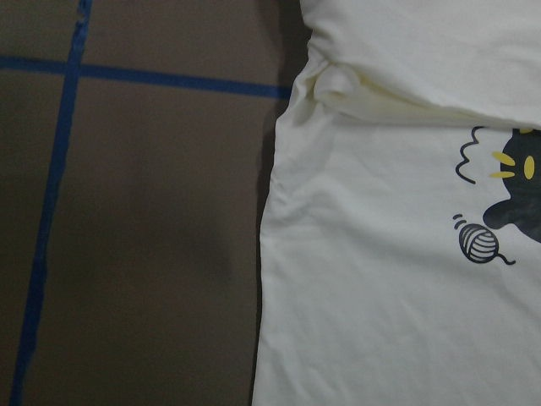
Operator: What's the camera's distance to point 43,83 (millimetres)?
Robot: That's 268mm.
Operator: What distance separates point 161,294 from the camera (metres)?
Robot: Its depth is about 0.26m.
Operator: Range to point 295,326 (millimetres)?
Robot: It's 264mm away.
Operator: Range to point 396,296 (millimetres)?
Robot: Roughly 277mm.
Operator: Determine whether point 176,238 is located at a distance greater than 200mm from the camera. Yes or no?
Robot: Yes.
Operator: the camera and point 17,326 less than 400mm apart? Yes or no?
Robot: Yes.
